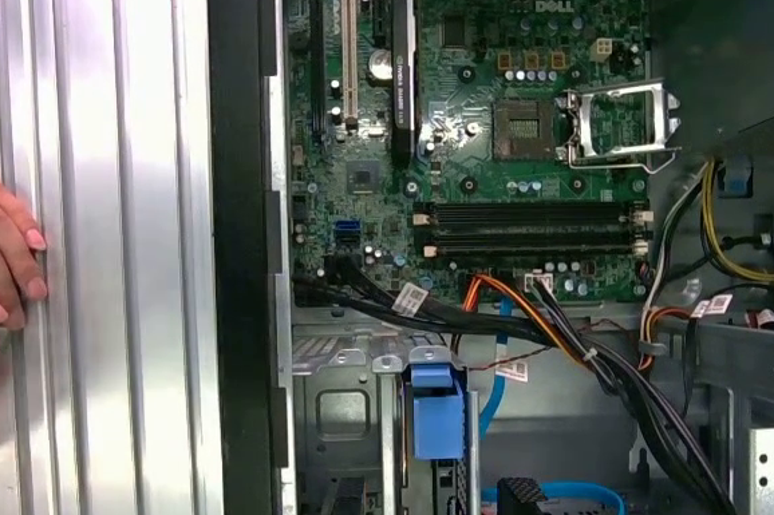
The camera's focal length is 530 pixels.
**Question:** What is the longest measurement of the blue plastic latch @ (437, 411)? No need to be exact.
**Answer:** Best guess, 4 centimeters.

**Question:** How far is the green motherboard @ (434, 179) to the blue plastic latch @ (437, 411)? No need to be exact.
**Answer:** Straight line: 19 centimeters.

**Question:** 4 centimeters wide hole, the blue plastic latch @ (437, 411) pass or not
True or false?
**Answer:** true

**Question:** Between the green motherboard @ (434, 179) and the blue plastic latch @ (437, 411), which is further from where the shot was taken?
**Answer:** The green motherboard is farther.

